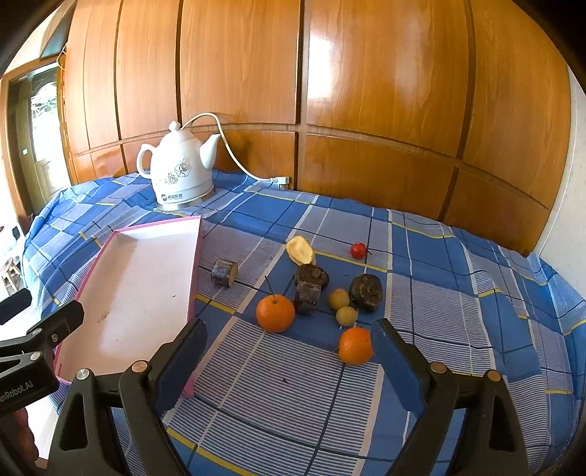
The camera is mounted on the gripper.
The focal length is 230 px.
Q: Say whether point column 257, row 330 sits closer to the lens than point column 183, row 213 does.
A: Yes.
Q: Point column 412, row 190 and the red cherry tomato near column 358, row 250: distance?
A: Around 10.5 inches.
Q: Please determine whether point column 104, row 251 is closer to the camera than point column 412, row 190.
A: Yes.
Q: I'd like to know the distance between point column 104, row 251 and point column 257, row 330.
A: Straight line: 12.0 inches.
